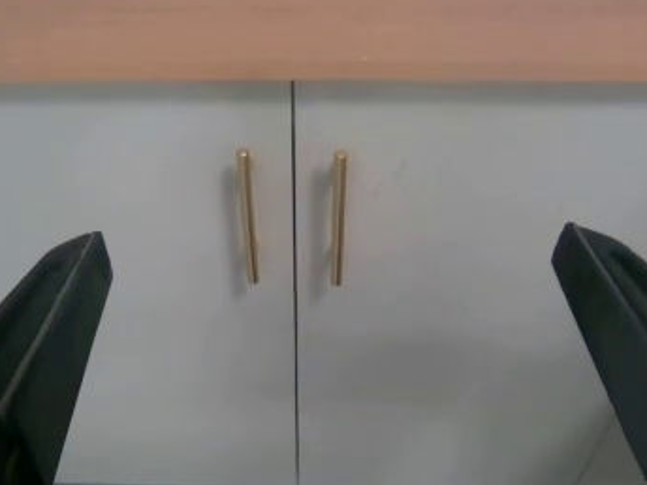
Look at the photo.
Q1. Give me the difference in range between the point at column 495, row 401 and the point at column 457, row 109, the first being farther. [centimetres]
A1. 25.9 centimetres, approximately.

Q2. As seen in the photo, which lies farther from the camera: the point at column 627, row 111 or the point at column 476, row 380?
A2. The point at column 476, row 380, I'd say.

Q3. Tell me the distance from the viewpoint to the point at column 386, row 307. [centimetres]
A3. Looks like 64.8 centimetres.

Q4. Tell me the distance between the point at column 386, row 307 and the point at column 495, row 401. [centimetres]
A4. That's roughly 22.8 centimetres.

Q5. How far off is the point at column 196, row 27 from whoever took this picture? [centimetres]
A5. Somewhere near 49.7 centimetres.

